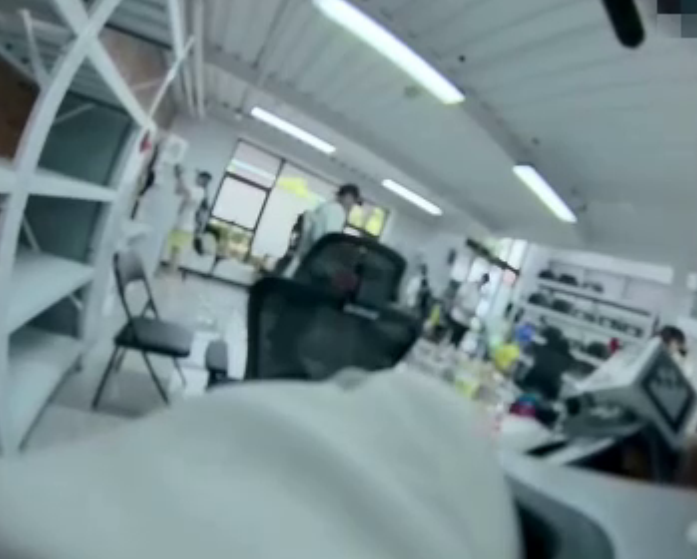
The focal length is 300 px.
(1) Can you tell how far pixel (448, 216) is from the camera, in feet?
Solution: 14.0 ft
(2) Give an estimate of the distance between pixel (670, 282) and pixel (612, 96). I need it in feet.
Solution: 9.5 ft
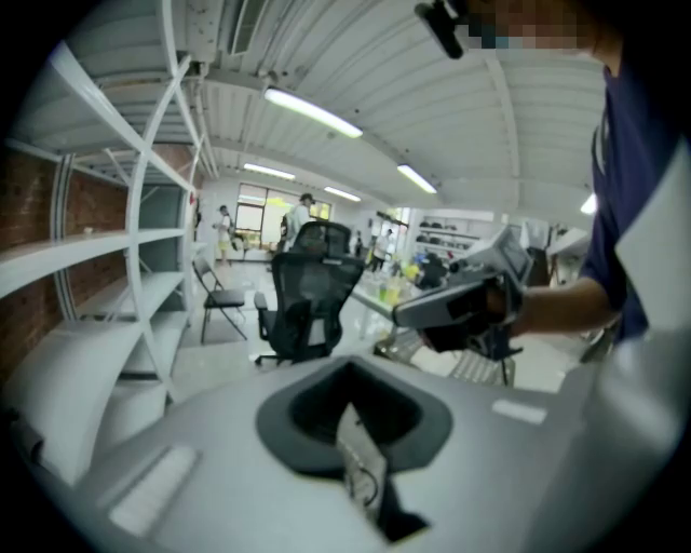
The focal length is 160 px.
(3) Can you tell how far pixel (491, 310) is from the camera, in feet?
Solution: 0.5 ft
(4) Give an estimate of the distance between pixel (491, 310) and pixel (322, 211). I need it in feet.
Solution: 17.7 ft
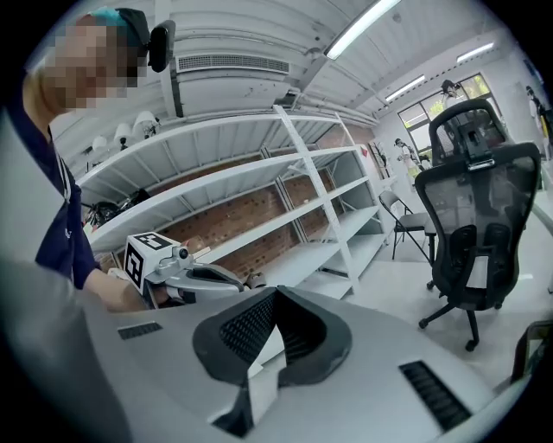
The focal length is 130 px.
(5) Can you tell how far pixel (277, 143) is from the camera, in feet?
Solution: 4.9 ft
(6) Give an estimate of the distance between pixel (239, 234) and pixel (294, 267). I need it in feet.
Solution: 2.2 ft
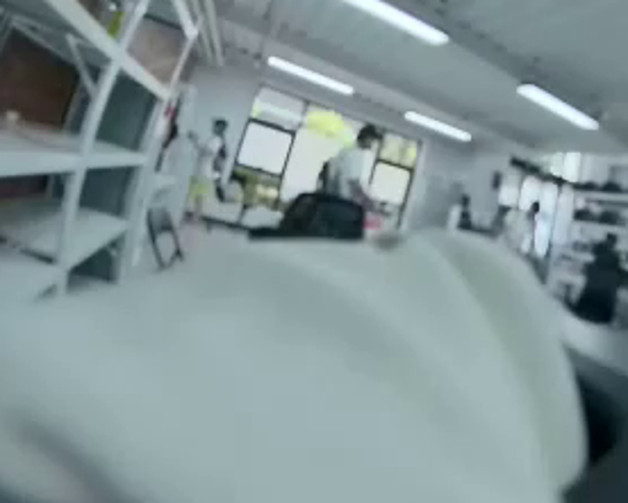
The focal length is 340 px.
(7) Can you tell how far pixel (412, 194) is from the camera, in feet?
Solution: 14.6 ft
(8) Give an estimate of the distance between pixel (592, 1) and pixel (494, 21). I need it in feet.
Solution: 2.9 ft
